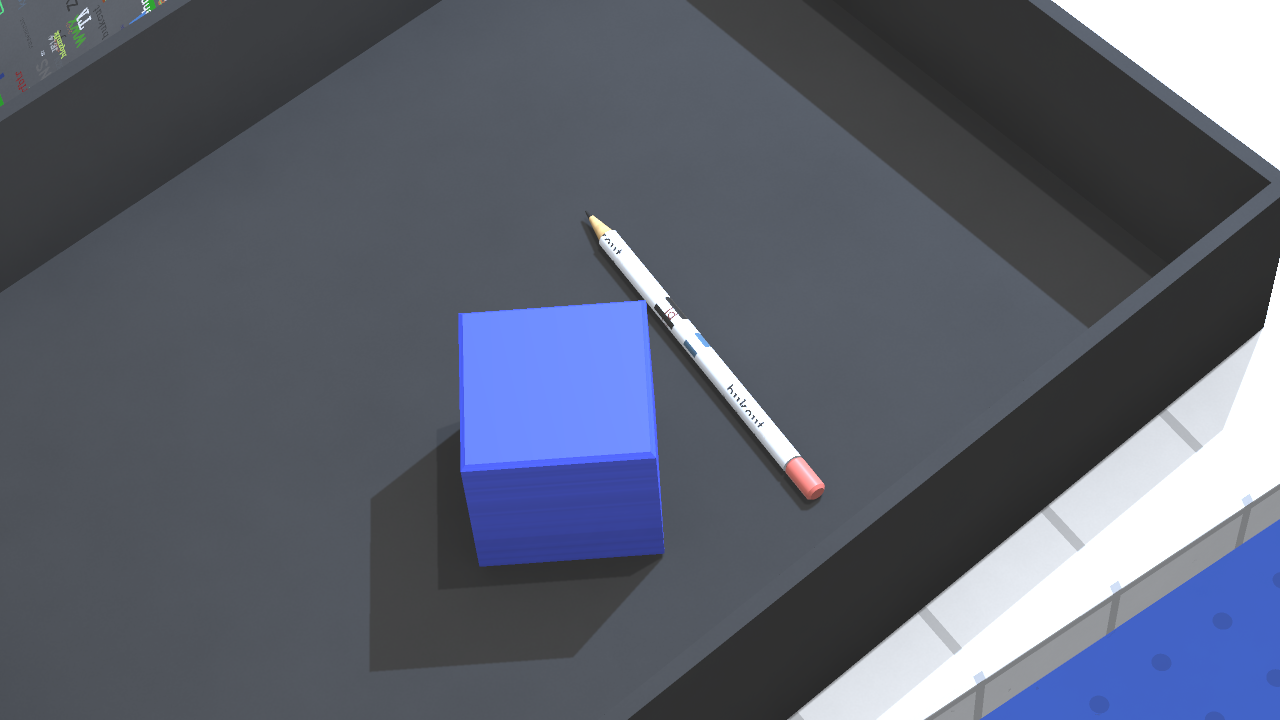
please estimate depth for the pen @ (709, 361)
In centimetres, please.
=> Roughly 88.0 cm from the viewpoint.
Guess how far the cube @ (559, 433) is from the lens. In centimetres, please.
=> Somewhere near 80.6 cm.
The spot at pixel (1115, 350) — depth? In centimetres, please.
=> About 81.0 cm.
Tell me how far into the scene the spot at pixel (170, 155) sits, measured from the camera. In centimetres, please.
=> Looks like 93.5 cm.
